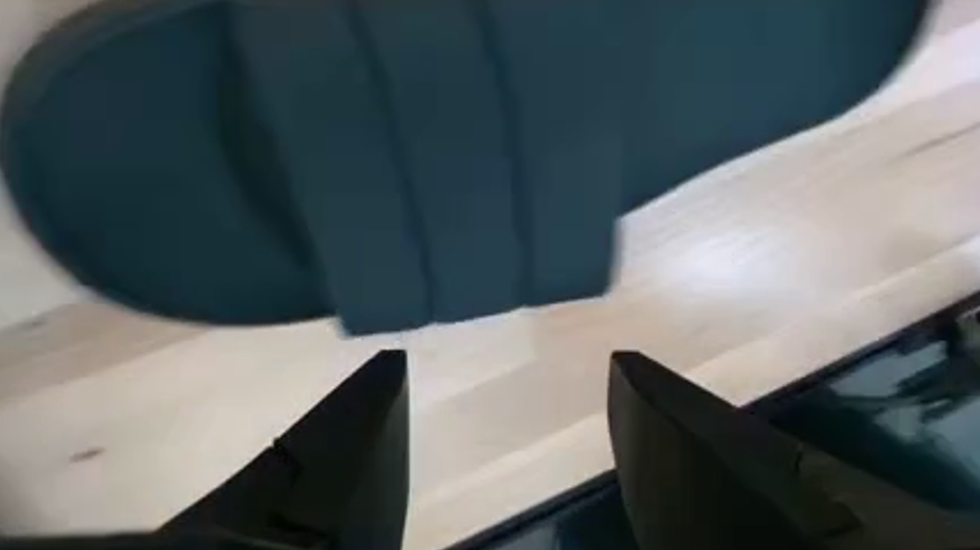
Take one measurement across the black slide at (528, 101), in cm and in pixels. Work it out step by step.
Actual size ≈ 25.7 cm
Endpoints: (10, 193), (921, 32)
Size in the image = √((921 - 10)² + (193 - 32)²) = 925 px
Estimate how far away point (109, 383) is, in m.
0.22
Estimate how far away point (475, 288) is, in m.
0.18
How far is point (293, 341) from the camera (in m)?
0.24
